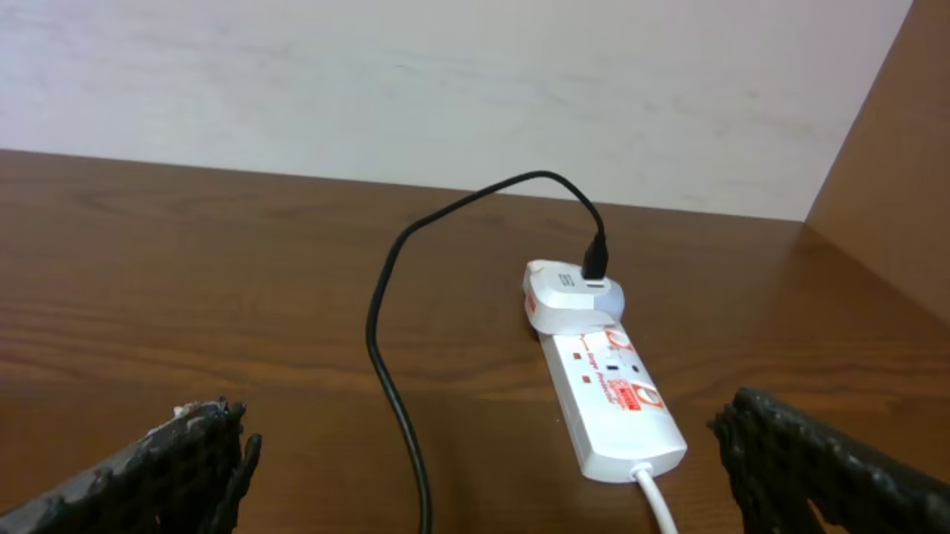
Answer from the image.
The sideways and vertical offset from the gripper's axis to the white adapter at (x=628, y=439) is 9.1 cm to the right and 13.8 cm down.
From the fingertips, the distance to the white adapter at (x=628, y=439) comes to 21.7 cm.
